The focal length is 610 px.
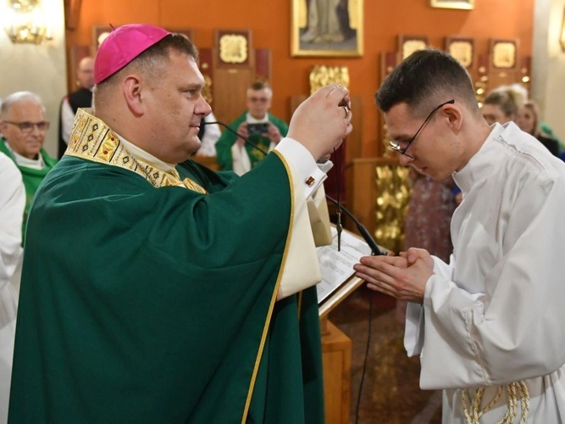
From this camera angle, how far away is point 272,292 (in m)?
1.51

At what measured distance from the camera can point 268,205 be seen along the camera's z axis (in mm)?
1449

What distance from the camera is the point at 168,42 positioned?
5.50 ft

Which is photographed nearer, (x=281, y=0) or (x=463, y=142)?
(x=463, y=142)

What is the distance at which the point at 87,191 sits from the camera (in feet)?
5.07

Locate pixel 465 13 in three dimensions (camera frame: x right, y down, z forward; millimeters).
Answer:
(2695, -2926, 9027)

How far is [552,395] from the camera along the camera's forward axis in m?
1.71

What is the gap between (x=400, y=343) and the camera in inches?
194

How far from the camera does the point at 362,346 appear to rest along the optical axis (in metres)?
4.85

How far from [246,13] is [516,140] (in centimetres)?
690

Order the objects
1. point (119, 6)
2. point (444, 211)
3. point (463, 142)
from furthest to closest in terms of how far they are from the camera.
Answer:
point (119, 6) → point (444, 211) → point (463, 142)

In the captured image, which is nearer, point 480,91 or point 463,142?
point 463,142

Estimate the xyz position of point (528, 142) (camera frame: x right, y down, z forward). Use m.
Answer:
(0.69, -0.19, 1.70)

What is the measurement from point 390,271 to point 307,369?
398 mm

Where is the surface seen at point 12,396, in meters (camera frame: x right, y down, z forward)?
(-0.73, 0.50, 1.67)

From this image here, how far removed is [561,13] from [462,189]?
851 cm

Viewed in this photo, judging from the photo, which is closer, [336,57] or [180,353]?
[180,353]

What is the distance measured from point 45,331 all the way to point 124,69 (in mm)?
714

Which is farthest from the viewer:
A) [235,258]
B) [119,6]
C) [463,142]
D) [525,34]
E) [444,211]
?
[525,34]

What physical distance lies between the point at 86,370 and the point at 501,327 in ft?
3.34

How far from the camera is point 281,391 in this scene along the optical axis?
5.39ft

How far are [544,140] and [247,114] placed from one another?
2952mm

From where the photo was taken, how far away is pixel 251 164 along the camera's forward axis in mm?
5866
